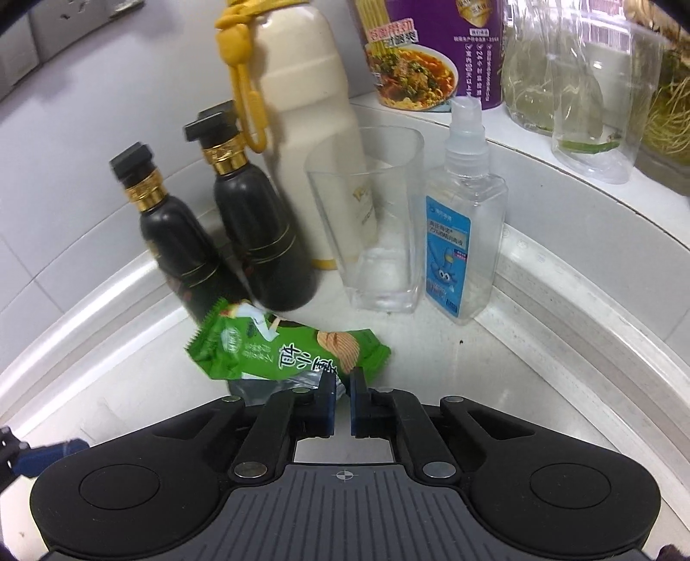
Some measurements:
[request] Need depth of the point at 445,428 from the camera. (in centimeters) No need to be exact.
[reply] Estimated at 8 centimeters.
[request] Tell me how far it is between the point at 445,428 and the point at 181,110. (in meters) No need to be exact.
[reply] About 0.26 meters, straight-line.
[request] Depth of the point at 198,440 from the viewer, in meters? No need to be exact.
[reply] The point at 198,440 sits about 0.06 meters away.
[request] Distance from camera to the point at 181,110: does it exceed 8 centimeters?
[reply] yep
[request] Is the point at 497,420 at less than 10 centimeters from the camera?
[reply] yep
